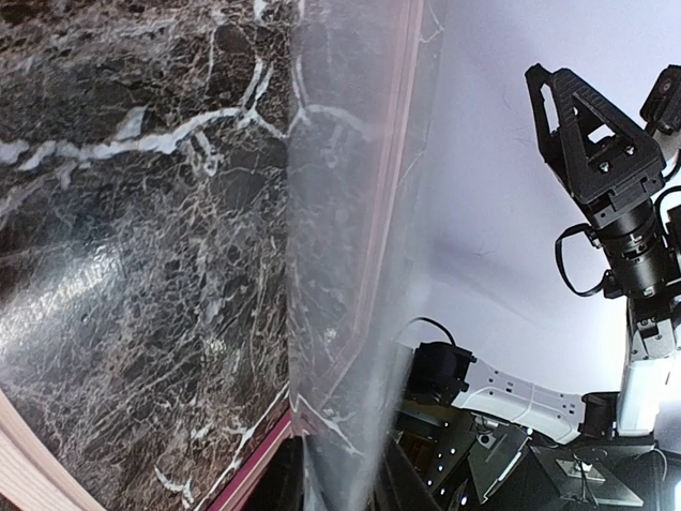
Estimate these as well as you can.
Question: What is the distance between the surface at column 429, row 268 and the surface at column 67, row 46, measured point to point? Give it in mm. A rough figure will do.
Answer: 645 mm

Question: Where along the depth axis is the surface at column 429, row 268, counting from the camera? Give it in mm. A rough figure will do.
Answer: 662 mm

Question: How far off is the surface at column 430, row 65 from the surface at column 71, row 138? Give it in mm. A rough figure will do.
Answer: 427 mm

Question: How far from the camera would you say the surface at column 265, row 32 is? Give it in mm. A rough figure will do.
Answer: 133 mm

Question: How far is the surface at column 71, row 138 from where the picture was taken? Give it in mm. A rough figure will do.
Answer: 77 mm

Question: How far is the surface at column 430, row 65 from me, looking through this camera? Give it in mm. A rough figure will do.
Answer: 404 mm

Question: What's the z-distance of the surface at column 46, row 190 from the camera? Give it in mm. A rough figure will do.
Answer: 75 mm

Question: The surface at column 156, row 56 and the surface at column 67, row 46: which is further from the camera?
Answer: The surface at column 156, row 56

